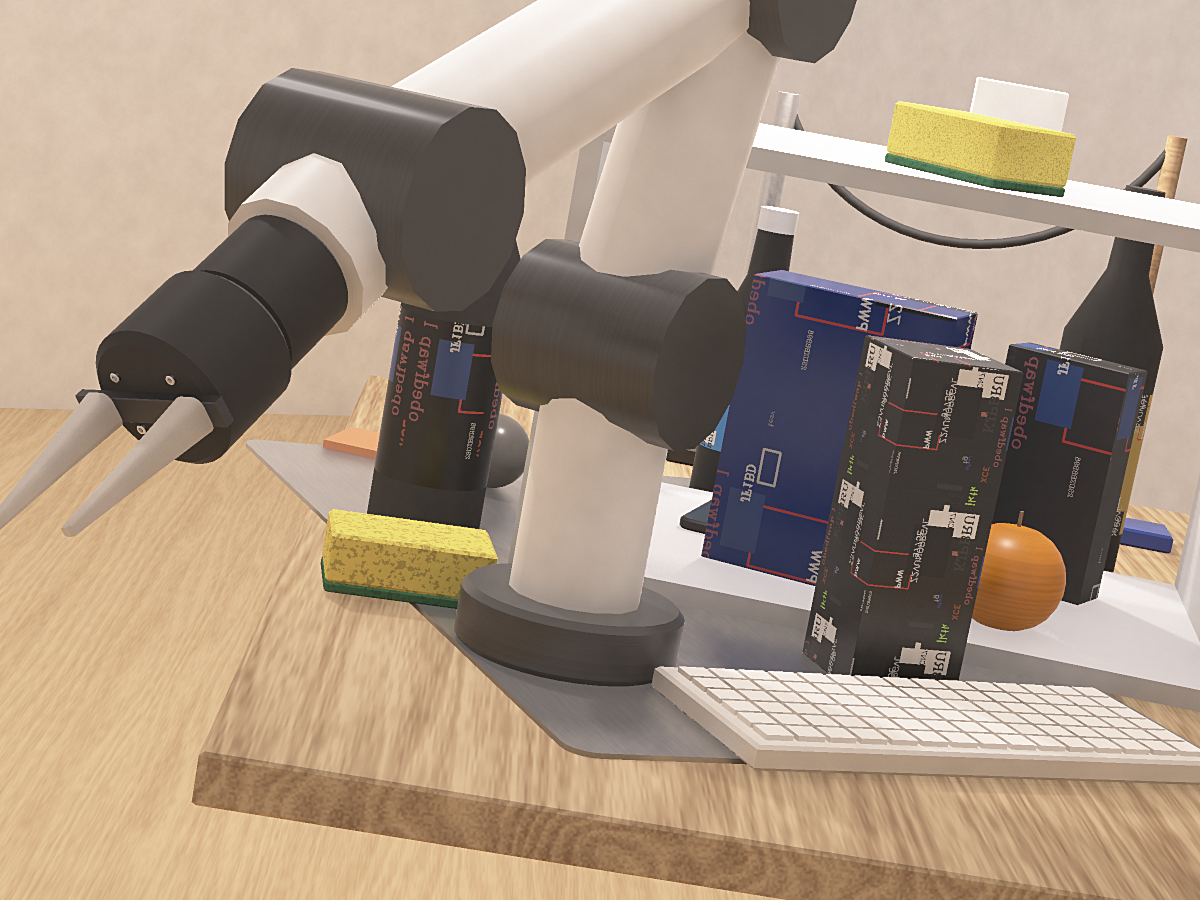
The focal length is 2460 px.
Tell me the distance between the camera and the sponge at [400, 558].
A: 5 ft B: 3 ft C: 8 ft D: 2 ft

A: 5 ft

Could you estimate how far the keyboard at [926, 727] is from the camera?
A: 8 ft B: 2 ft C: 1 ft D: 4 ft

D: 4 ft

